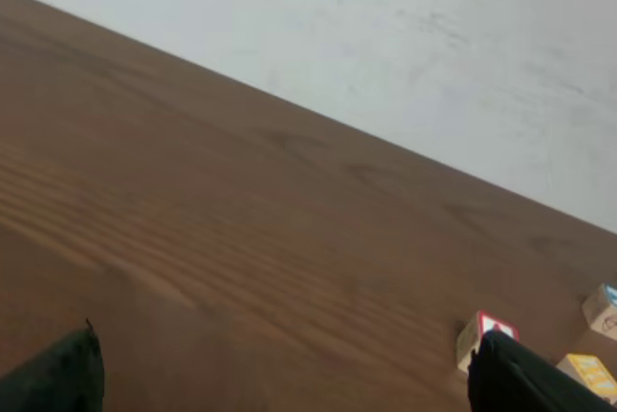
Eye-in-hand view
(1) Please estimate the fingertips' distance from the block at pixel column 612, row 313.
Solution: About 44.2 cm.
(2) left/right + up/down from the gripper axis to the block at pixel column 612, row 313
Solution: Right 26.9 cm, down 22.6 cm.
